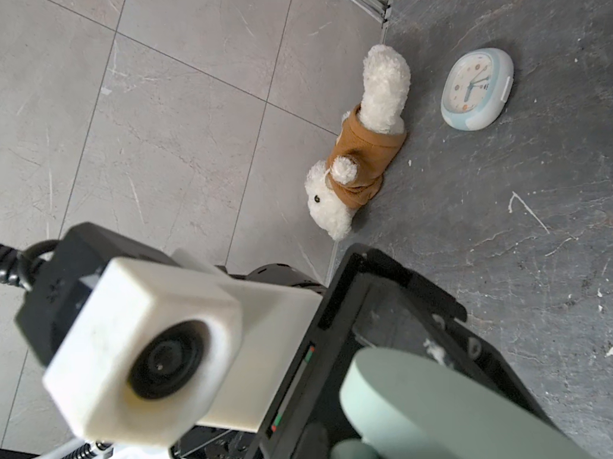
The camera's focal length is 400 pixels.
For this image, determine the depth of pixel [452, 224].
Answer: 53.7 cm
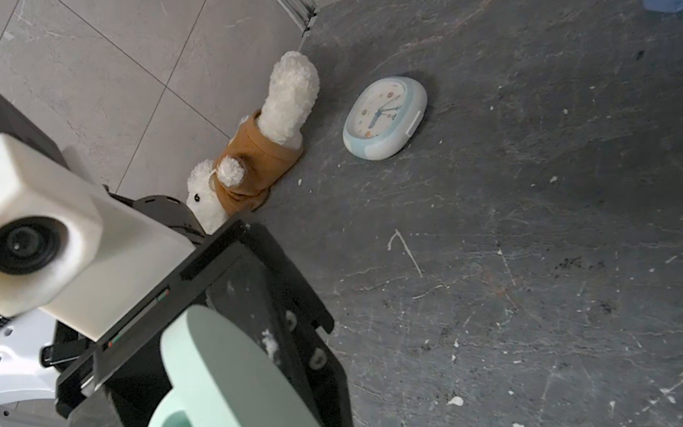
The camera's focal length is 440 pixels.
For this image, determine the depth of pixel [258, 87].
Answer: 90.2 cm
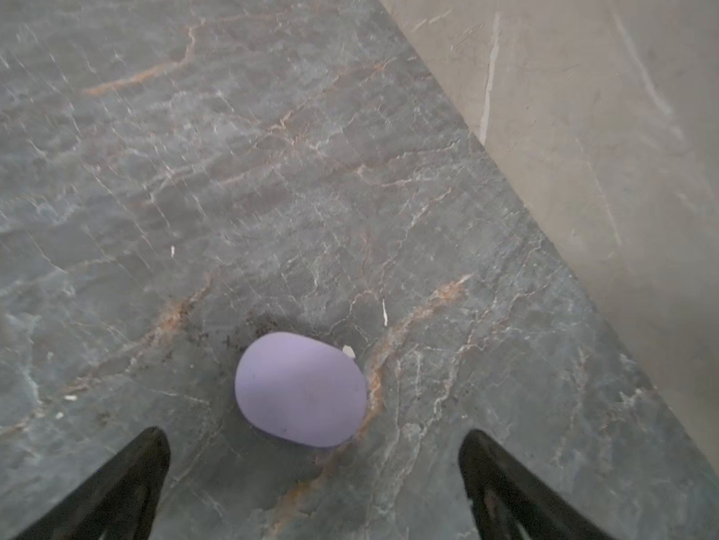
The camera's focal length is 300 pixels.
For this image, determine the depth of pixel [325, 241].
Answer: 19.3 cm
